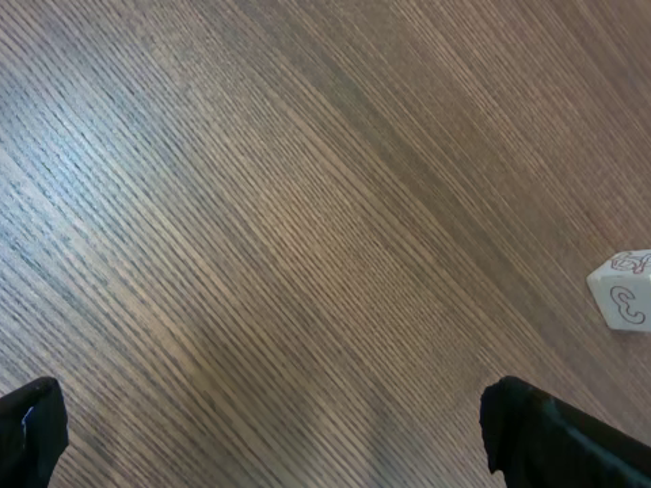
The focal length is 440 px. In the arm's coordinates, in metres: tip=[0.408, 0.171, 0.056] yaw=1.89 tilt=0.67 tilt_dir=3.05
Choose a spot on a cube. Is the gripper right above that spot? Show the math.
Cube: at (647, 285)
Where the gripper would land: (221, 363)
Offset right in the picture ≈ 0.186 m
Offset up in the picture ≈ 0.031 m
Picture right, in the arm's axes = (cos(yaw), sin(yaw)) = (cos(1.89), sin(1.89)) = (-0.314, 0.949)
Picture up, in the arm's axes = (-sin(yaw), cos(yaw)) = (-0.949, -0.314)
Move = offset right · picture right + offset up · picture up = 0.186 · (-0.314, 0.949) + 0.031 · (-0.949, -0.314) = (-0.088, 0.167) m
Goal = tip + move = (0.408, 0.171) + (-0.088, 0.167) = (0.320, 0.338) m
Length of the move = √((-0.088)² + 0.167²) = 0.189 m
Lined up (within 0.02 m)? 0.189 ≥ 0.02, so no
